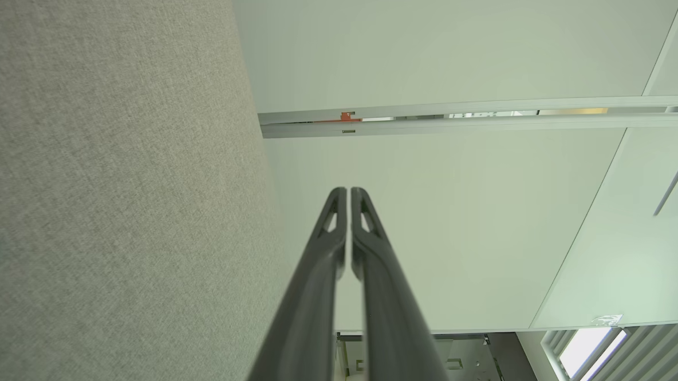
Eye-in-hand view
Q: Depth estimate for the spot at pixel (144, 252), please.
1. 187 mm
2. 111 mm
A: 1.
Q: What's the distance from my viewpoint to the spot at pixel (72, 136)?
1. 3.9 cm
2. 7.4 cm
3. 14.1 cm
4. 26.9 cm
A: 3.
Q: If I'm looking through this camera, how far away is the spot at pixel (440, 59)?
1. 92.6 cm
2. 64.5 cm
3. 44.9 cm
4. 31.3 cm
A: 2.
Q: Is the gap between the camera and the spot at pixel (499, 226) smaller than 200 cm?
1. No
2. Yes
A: 2.
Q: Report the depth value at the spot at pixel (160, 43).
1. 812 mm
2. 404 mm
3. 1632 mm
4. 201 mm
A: 4.
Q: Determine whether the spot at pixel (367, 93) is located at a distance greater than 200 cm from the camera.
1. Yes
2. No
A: 2.
